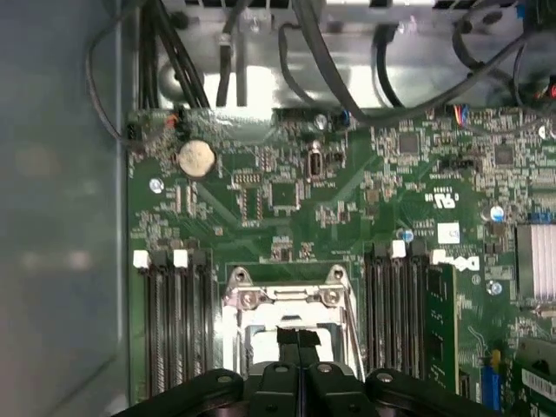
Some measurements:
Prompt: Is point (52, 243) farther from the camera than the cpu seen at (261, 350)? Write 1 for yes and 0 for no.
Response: 0

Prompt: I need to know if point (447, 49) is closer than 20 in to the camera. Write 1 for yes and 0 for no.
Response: 1

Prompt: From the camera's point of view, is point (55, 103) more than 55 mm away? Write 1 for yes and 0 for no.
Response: 1

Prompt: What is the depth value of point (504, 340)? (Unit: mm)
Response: 202

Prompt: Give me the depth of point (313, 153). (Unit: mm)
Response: 188

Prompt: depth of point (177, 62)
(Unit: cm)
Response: 20.7

